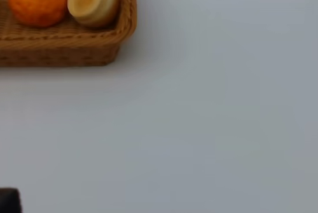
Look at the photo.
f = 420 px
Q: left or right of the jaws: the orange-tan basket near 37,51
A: From what I can see, left.
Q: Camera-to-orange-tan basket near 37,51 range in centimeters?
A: I'd estimate 51.1 cm.
